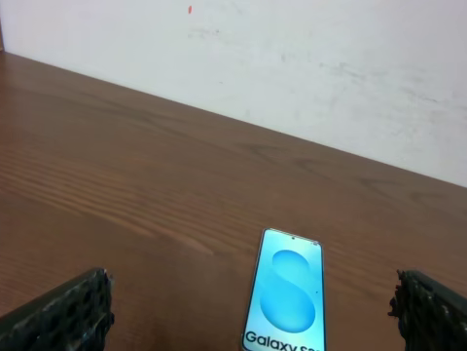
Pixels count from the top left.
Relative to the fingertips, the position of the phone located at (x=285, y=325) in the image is lower.
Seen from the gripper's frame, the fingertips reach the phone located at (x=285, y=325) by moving 2.9 cm to the right, 15.6 cm down and 11.2 cm forward.
